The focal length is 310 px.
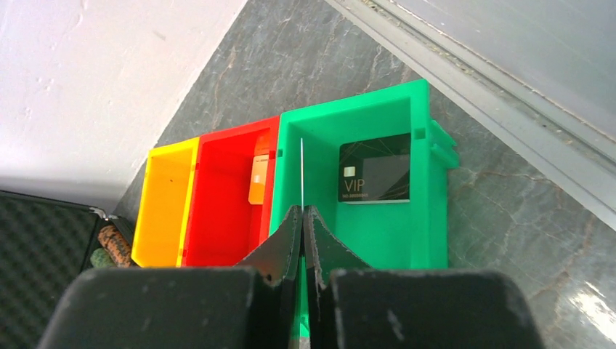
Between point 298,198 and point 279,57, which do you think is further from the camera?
point 279,57

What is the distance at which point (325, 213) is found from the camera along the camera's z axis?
0.279 metres

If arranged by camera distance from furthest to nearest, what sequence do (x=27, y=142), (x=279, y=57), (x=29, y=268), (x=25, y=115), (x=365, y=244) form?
(x=29, y=268)
(x=27, y=142)
(x=25, y=115)
(x=279, y=57)
(x=365, y=244)

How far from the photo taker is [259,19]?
44.7cm

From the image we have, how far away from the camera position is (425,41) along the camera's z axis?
27.9cm

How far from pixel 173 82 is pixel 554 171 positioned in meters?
0.520

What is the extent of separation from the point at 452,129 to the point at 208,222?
0.249 meters

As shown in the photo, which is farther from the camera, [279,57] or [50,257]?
[50,257]

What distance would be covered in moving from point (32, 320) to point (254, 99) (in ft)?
1.916

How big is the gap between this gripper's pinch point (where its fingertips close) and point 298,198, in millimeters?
103

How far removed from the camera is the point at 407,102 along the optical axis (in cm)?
20.3

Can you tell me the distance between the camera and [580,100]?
19.4 centimetres

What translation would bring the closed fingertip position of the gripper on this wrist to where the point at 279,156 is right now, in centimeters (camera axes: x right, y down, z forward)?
(-2.1, -3.2, 10.3)

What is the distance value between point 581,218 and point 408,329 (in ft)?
0.739

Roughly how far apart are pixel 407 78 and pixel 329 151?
9.6 cm

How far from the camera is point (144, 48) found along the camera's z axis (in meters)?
0.463

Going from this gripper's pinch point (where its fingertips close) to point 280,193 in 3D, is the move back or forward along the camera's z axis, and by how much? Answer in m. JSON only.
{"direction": "forward", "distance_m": 0.093}

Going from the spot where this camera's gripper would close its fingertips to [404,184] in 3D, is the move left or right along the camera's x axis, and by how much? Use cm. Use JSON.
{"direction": "right", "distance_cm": 7.8}

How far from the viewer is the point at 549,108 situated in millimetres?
209

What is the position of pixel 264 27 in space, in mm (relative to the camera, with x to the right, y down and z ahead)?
(-59, -207, 436)

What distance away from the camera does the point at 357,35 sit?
1.075ft

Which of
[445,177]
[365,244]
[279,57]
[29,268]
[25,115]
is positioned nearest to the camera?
[445,177]

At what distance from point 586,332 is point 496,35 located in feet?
0.661

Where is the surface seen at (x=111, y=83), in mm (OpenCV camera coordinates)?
(-299, -141, 476)

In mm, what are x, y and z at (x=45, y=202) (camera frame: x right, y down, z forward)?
(-446, 46, 530)

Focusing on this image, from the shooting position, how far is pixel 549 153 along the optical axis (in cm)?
20.7

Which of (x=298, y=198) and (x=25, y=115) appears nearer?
(x=298, y=198)
